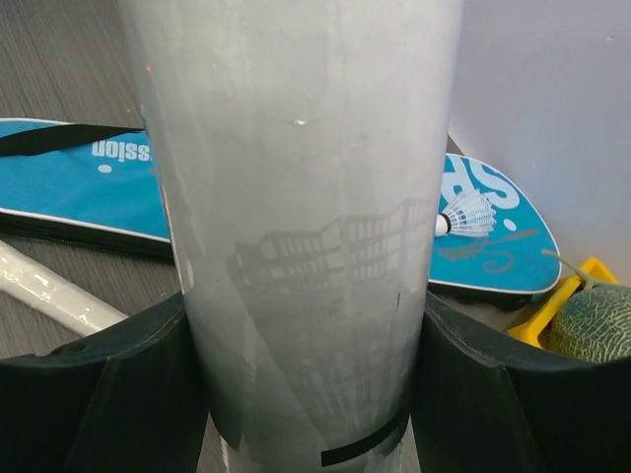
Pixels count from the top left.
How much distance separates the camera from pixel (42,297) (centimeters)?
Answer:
Roughly 25.6 cm.
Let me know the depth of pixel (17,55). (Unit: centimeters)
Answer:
Looks like 36.7 cm.
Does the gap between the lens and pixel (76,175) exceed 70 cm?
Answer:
nope
